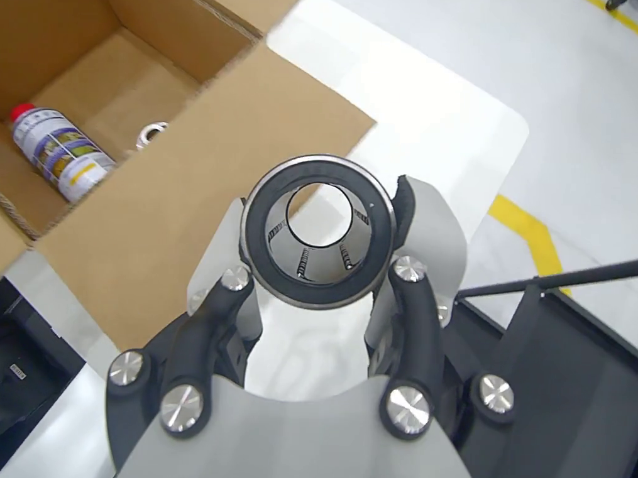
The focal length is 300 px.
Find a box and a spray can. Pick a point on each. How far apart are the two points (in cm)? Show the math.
Box: pixel (133, 9), depth ≈ 36.6 cm
Spray can: pixel (66, 157), depth ≈ 30.6 cm
Gap across the image ≈ 19.8 cm
Depth gap = 36.6 - 30.6 = 6.0 cm
Straight-line distance = √(gap across the image² + depth gap²) = √(19.8² + 6.0²) = 20.7 cm
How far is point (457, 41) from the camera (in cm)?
134.7
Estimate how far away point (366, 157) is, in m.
0.402
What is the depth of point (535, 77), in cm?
129.4
